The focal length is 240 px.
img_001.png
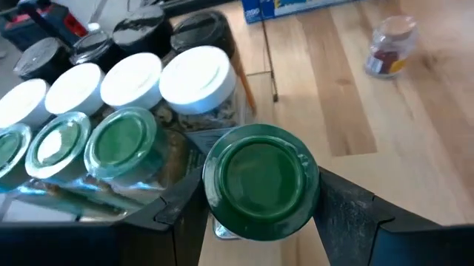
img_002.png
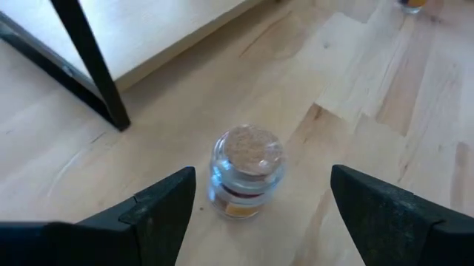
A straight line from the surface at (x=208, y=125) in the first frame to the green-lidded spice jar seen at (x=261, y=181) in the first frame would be 7 centimeters long.
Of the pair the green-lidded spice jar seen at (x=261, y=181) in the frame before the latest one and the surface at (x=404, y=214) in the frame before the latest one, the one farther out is the green-lidded spice jar seen at (x=261, y=181) in the frame before the latest one.
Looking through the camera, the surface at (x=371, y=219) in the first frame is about 6 centimeters away.
